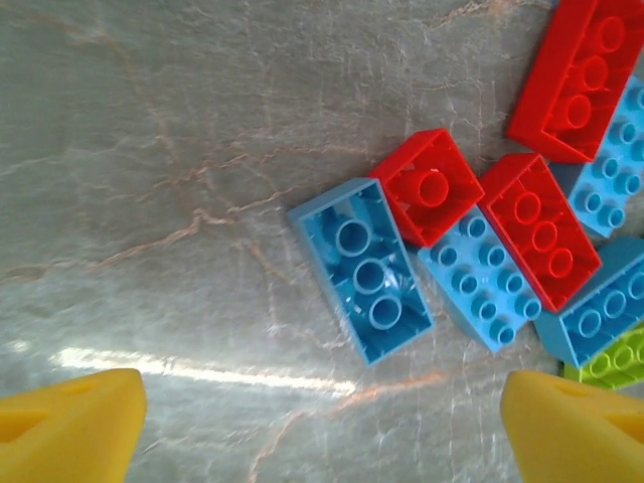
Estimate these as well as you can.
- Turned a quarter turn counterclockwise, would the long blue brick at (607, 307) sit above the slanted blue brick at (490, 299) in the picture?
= yes
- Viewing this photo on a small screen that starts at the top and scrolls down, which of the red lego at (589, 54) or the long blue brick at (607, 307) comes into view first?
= the red lego
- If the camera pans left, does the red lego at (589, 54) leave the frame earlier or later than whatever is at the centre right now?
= earlier
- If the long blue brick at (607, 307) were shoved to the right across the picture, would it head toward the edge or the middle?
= the edge
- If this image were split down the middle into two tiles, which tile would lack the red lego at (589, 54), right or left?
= left
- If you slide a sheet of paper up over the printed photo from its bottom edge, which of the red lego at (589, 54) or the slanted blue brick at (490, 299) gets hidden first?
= the slanted blue brick
